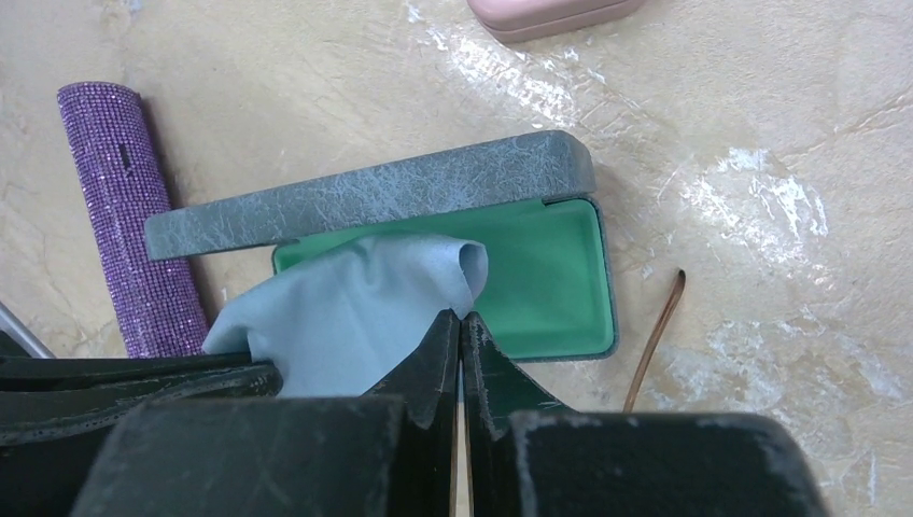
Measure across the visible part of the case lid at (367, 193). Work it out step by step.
Real span ≈ 1.6 cm
Opposite edges: (363, 169), (372, 223)
Span in pixels = √((372 - 363)² + (223 - 169)²) = 55 px
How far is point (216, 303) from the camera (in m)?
0.274
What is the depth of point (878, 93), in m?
0.159
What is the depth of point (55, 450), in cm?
10.7
